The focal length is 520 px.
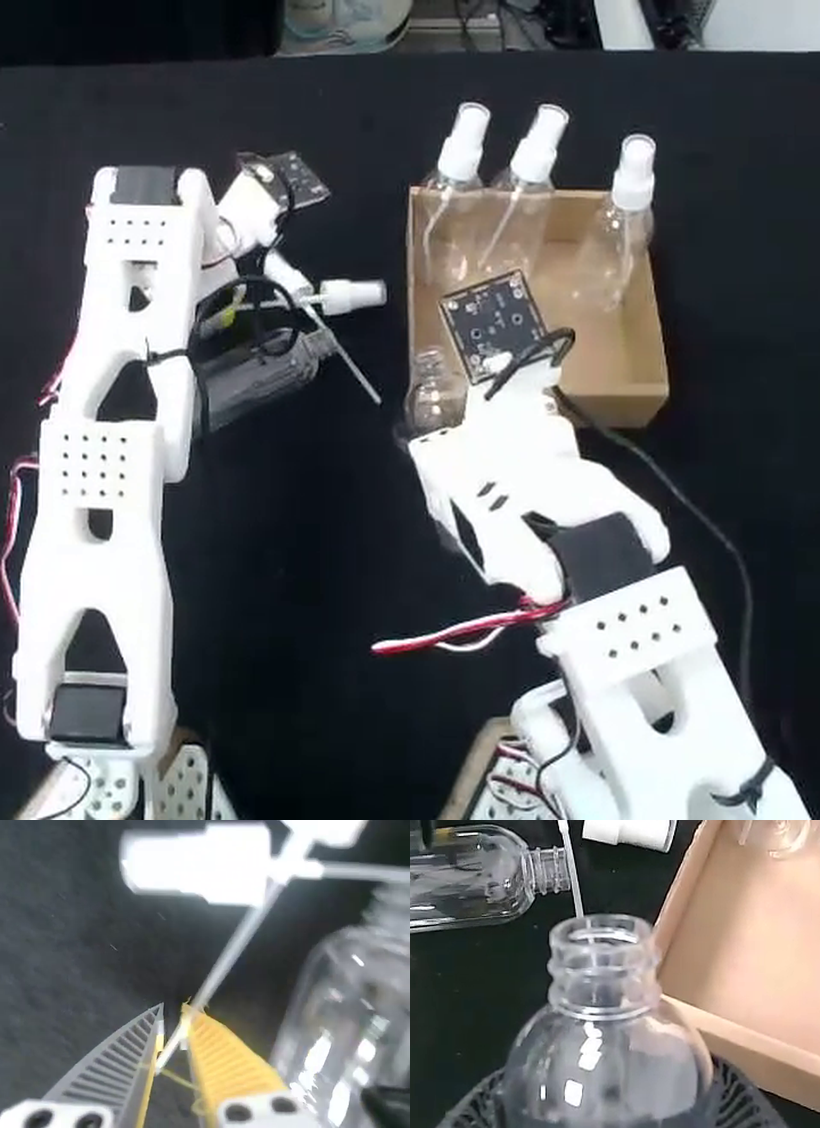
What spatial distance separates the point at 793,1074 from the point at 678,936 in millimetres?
89

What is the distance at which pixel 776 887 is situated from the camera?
9.47 inches

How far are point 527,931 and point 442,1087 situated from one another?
0.254 ft

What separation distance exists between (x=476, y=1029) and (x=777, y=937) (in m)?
0.139

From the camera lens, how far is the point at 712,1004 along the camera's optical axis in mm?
222

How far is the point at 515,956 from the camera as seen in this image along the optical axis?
235 millimetres

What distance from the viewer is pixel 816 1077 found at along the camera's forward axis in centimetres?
16.0

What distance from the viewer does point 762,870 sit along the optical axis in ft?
0.799

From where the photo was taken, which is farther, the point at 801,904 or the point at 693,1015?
the point at 801,904

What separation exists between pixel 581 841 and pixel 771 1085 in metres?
0.143

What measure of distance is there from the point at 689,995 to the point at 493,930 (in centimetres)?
9.4

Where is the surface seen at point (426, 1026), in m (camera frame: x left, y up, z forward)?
(0.082, -0.023, 0.226)

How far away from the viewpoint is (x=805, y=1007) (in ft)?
0.724

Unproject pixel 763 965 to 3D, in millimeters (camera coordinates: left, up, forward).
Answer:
(-66, 4, 228)

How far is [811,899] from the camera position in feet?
0.780

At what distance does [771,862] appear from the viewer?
0.244m

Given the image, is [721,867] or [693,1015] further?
[721,867]

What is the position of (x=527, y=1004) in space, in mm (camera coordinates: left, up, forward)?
(38, -13, 227)

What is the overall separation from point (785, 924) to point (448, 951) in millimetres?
153

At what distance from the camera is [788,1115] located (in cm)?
20.7
